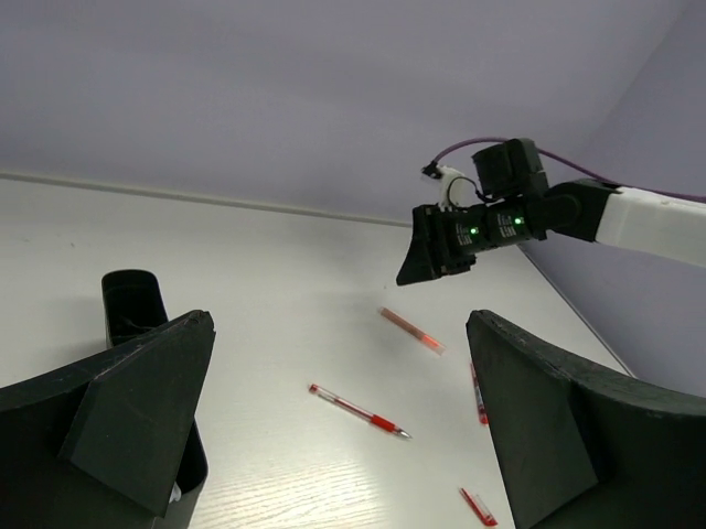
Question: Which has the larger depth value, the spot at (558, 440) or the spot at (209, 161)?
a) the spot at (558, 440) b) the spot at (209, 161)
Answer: b)

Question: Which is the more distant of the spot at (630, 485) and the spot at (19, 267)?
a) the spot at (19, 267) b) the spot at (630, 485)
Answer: a)

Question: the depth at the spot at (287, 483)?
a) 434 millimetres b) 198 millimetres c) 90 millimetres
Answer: a)

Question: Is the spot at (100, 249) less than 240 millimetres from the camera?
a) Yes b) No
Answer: b)

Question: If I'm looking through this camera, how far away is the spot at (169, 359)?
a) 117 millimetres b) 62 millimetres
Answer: a)

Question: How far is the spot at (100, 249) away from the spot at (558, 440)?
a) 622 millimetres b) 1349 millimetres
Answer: a)

